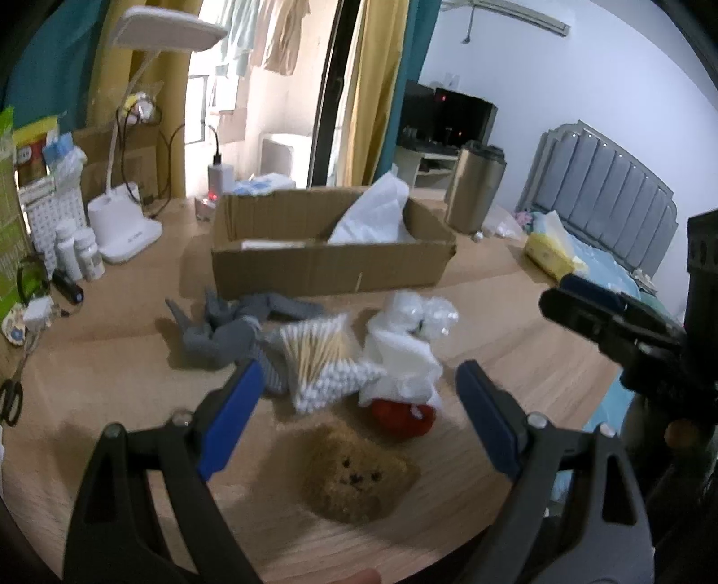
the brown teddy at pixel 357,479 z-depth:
0.129 m
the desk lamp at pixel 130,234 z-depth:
0.288 m
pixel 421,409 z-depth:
0.171 m
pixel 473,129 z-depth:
1.509 m
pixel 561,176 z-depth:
1.522 m
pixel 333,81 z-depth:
0.985 m
